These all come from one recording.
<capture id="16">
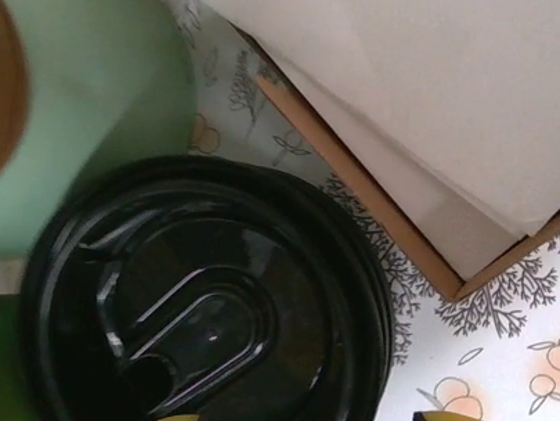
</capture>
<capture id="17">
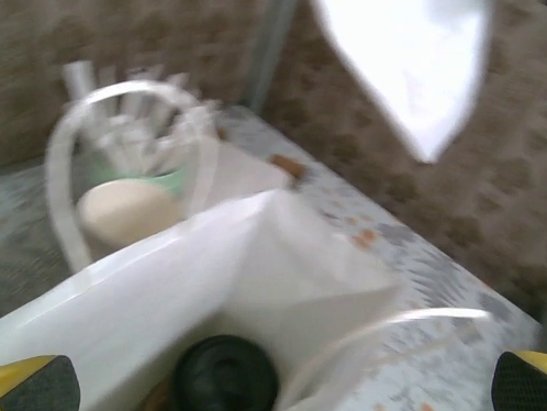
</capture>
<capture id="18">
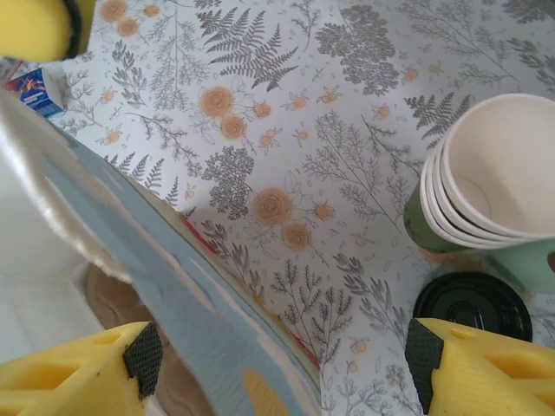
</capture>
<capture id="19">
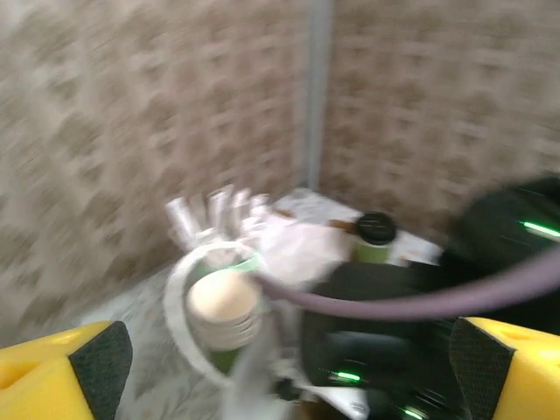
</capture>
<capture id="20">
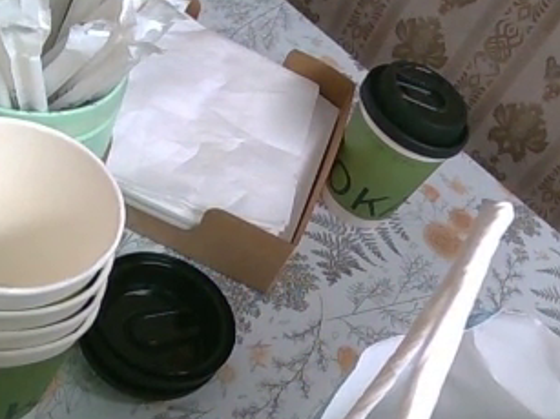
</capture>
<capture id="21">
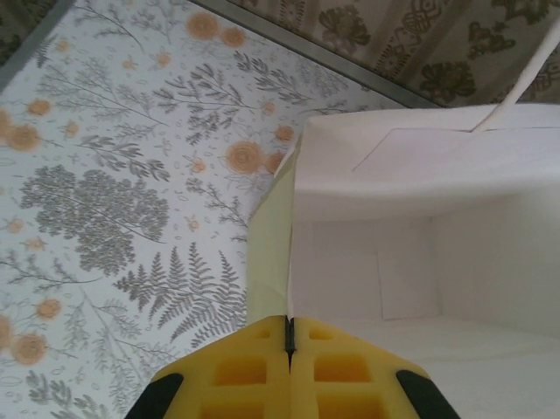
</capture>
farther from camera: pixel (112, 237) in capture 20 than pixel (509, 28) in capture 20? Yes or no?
no
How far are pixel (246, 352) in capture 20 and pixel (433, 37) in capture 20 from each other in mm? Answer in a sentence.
My estimate is 450 mm.
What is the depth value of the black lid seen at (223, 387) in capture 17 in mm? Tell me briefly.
Roughly 329 mm.
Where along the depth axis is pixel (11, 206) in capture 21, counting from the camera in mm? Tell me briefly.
Maybe 353 mm.
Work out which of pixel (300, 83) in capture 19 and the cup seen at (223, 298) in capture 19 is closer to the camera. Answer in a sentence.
The cup seen at (223, 298) in capture 19 is in front.
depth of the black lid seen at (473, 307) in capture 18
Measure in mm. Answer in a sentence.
I'd estimate 296 mm.
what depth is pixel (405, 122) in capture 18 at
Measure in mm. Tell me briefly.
372 mm, roughly.
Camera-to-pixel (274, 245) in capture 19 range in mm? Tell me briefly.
Approximately 697 mm.
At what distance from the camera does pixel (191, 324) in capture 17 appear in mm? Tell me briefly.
Looks like 360 mm.
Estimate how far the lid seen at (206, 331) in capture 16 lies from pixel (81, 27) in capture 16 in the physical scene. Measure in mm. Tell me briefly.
About 84 mm.
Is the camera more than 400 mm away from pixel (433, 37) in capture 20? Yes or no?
yes
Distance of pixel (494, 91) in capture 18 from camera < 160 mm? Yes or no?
no
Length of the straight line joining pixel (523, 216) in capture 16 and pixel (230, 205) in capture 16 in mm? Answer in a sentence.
That's roughly 66 mm.
